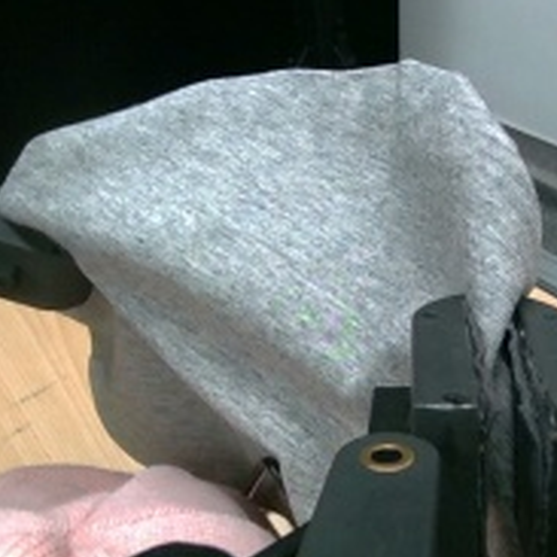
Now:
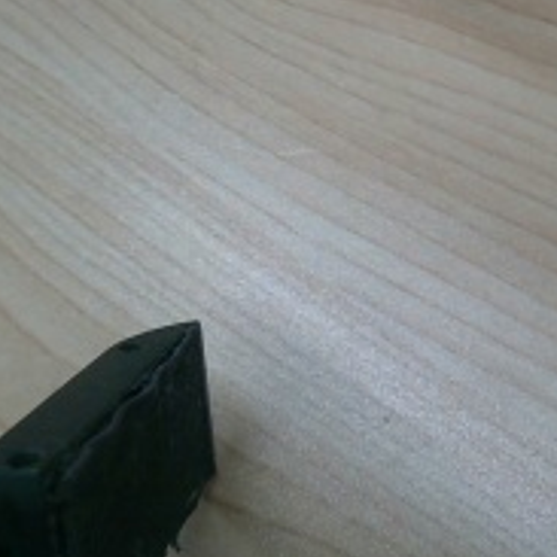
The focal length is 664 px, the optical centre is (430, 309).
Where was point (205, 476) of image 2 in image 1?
on the gripper
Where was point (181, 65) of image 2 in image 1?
out of view
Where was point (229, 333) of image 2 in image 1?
out of view
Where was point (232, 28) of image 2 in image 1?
out of view
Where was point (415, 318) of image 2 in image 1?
out of view
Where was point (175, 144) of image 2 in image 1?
out of view
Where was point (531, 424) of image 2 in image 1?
out of view
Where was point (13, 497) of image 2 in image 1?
on the gripper
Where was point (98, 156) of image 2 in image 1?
out of view
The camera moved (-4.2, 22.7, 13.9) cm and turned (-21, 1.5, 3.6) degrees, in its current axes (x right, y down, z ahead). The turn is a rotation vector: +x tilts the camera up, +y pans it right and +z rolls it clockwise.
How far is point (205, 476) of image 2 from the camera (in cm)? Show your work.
Same point in image 1: it moves with the camera, so can't triangulate
Depth ≈ 9.6 cm
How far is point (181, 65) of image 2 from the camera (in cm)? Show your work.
Same point in image 1: out of view, so can't triangulate
Depth ≈ 13.3 cm
